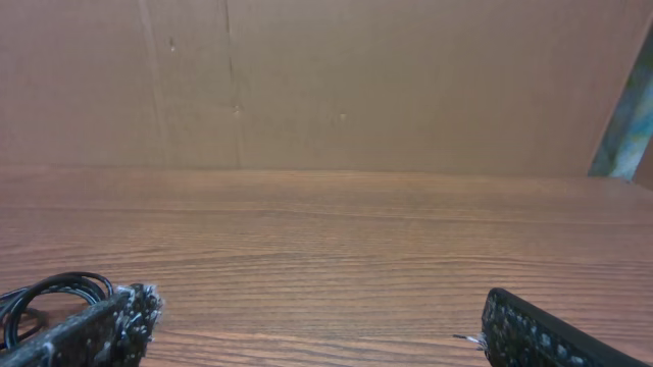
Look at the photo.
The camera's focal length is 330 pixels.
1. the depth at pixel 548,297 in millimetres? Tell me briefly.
Close to 345 millimetres.
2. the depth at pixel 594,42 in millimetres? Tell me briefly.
Close to 536 millimetres.
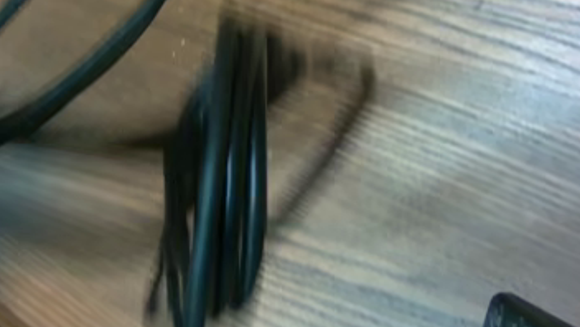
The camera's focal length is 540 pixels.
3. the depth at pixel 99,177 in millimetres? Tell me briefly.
Close to 390 millimetres.
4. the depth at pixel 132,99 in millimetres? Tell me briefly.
Close to 372 millimetres.
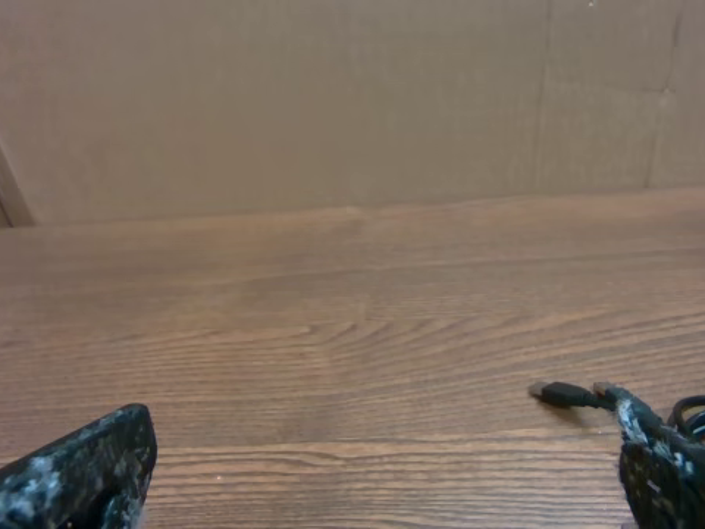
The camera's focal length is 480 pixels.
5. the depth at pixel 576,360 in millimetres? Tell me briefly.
Close to 334 millimetres.
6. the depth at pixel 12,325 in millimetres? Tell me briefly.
Close to 472 millimetres.
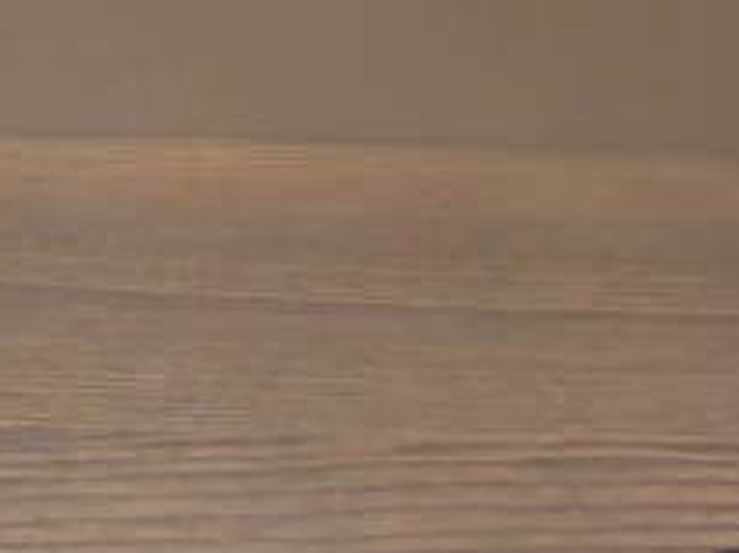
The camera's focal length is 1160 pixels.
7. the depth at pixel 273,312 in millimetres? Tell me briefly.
Close to 487 millimetres.
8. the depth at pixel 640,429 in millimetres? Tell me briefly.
Close to 447 millimetres.
